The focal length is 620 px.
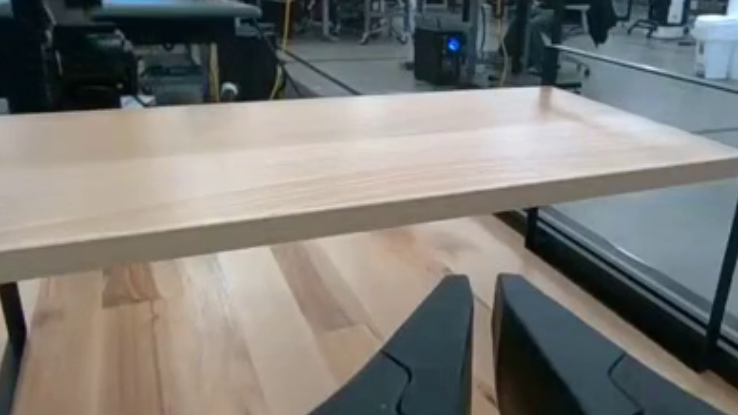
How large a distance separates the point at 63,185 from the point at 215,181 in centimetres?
6.6

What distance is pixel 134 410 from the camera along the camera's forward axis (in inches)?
13.41

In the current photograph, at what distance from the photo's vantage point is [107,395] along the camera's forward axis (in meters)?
0.35

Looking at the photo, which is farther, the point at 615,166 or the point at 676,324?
the point at 676,324

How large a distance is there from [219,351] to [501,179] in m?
0.21

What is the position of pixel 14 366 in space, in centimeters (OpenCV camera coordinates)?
(-20.6, 9.2, 37.6)

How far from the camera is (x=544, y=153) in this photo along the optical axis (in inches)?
13.44

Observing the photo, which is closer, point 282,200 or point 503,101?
point 282,200

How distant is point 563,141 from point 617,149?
32 millimetres

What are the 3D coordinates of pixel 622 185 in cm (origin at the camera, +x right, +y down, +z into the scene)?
(13.7, -1.2, 32.0)

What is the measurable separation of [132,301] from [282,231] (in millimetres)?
226

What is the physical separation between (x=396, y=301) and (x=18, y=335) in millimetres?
243

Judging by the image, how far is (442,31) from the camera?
329.2 cm

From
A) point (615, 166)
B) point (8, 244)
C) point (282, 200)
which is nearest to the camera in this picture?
point (8, 244)

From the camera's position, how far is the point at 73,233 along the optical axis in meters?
0.24

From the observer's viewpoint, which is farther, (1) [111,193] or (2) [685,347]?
(2) [685,347]

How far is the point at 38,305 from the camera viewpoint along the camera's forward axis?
0.43 meters

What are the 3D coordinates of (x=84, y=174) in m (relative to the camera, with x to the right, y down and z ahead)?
(-0.133, -0.016, 0.301)

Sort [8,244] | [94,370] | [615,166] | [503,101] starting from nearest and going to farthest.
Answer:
[8,244] < [615,166] < [94,370] < [503,101]

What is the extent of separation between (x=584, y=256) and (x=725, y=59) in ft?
11.22

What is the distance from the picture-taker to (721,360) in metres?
0.40

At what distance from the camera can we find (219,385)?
36.1 cm

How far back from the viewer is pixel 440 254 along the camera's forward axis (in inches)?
20.23
